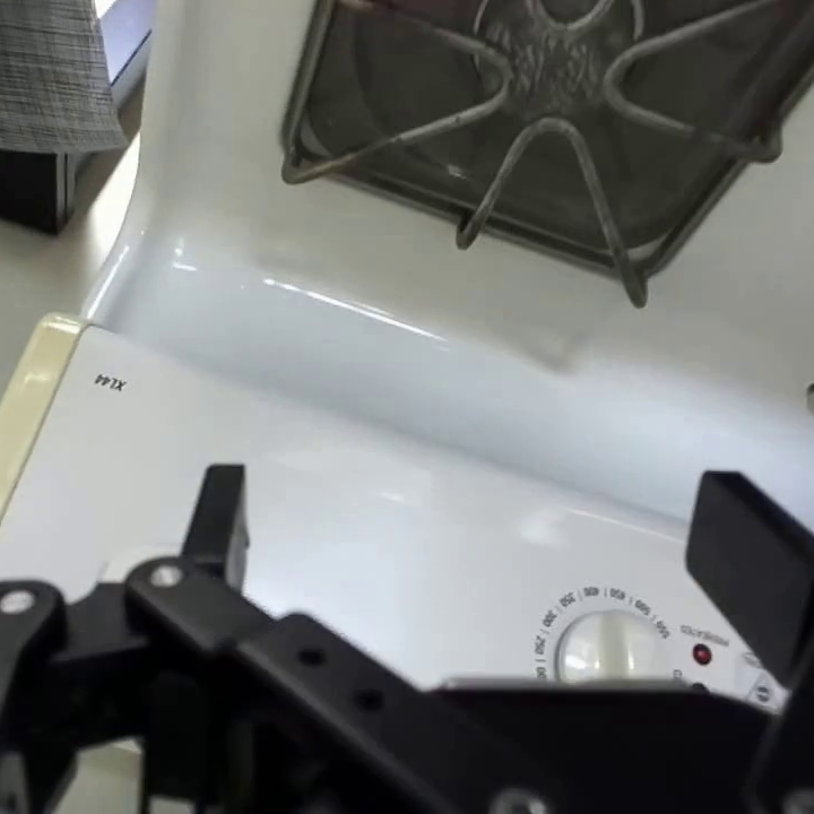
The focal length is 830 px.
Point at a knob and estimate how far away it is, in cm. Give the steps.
Pixel: (607, 648)
Edge pixels: (557, 648), (661, 643)
Apparent size = √((661 − 557)² + (648 − 643)²) = 104 px
Real size ≈ 4.6 cm
Depth = focal length × real size ÷ apparent size = 830 × 4.6 ÷ 104 = 36.7 cm
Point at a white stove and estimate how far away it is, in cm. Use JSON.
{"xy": [477, 420], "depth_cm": 49.5}
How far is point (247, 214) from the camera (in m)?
0.481
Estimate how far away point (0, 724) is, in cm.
8.6
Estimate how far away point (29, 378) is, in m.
0.372
